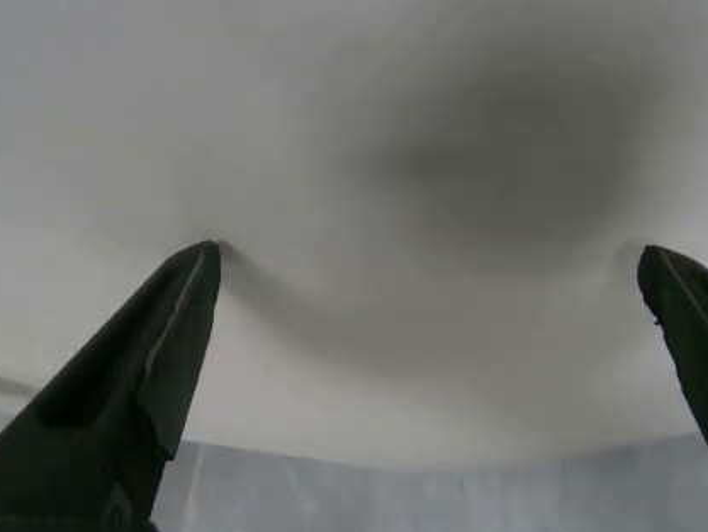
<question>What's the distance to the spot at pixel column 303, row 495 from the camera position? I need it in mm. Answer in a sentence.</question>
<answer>Its depth is about 786mm.</answer>
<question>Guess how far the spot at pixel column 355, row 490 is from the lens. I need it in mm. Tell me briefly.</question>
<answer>Roughly 745mm.</answer>
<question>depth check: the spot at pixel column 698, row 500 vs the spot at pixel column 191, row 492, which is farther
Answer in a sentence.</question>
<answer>The spot at pixel column 191, row 492, it's more distant.</answer>
